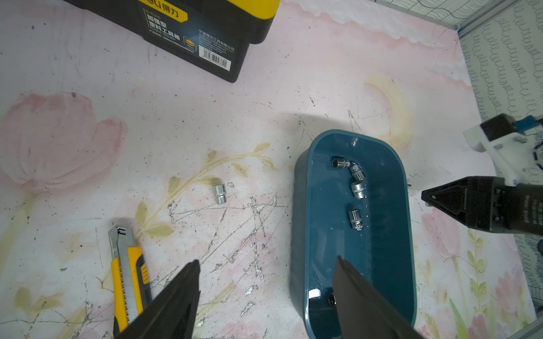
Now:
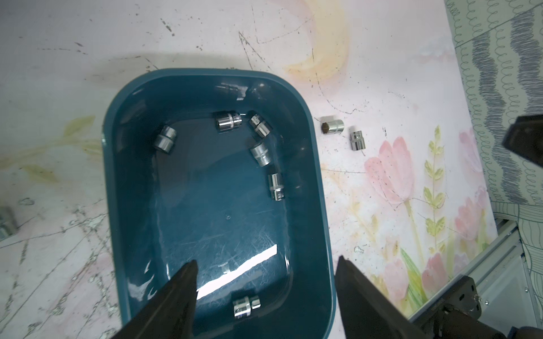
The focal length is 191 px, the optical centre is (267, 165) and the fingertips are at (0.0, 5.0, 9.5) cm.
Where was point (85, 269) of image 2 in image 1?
[249, 237]
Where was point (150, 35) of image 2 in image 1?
[303, 104]
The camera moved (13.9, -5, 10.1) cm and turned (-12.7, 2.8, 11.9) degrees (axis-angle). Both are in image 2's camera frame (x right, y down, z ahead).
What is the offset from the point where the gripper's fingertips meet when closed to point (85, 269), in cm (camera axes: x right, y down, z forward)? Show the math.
In image 1: (249, 237)
Lens distortion: small
With the camera's turn undone = (249, 237) rotated by (12.7, -2.8, -11.9) degrees = (251, 195)
Parallax in x = 251 - 85 = 166 px
Pixels from centre = 251 - 267 = -16 px
Depth = (focal length · move right - pixels from centre · move ahead) / parallax = (191 · 13.9 - (-16) · 10.1) / 166 = (2654.9 - (-161.6)) / 166 = 2816.5 / 166 = 17.0 cm
Right of the camera ≈ -16.3 cm
Down from the camera ≈ 8.8 cm
From the fingertips = (right, down, depth) - fingertips = (-16.3, 8.8, 17.0) - (0.0, 5.0, 9.5) = (-16.3, 3.8, 7.5) cm
Between the fingers? no
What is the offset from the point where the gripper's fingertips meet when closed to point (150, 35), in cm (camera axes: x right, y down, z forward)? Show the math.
In image 1: (303, 104)
Lens distortion: small
With the camera's turn undone = (303, 104) rotated by (12.7, -2.8, -11.9) degrees = (277, 48)
Parallax in x = 277 - 150 = 127 px
Pixels from centre = 277 - 267 = 10 px
Depth = (focal length · move right - pixels from centre · move ahead) / parallax = (191 · 13.9 - 10 · 10.1) / 127 = (2654.9 - 101) / 127 = 2553.9 / 127 = 20.1 cm
Right of the camera ≈ -12.4 cm
Down from the camera ≈ -12.8 cm
From the fingertips = (right, down, depth) - fingertips = (-12.4, -12.8, 20.1) - (0.0, 5.0, 9.5) = (-12.4, -17.8, 10.6) cm
Between the fingers? no
